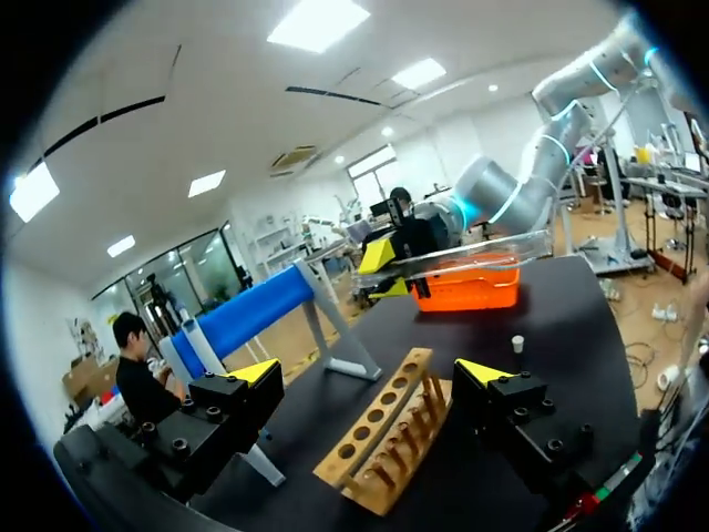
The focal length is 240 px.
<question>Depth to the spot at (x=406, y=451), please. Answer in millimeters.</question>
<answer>251 millimeters, roughly.</answer>
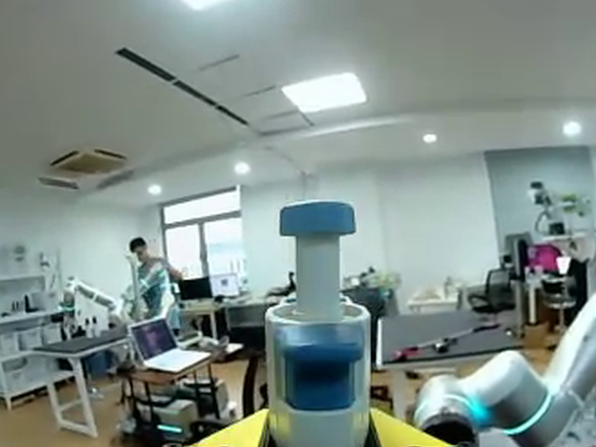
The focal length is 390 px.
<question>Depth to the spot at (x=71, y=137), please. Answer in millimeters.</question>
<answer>3093 millimeters, roughly.</answer>
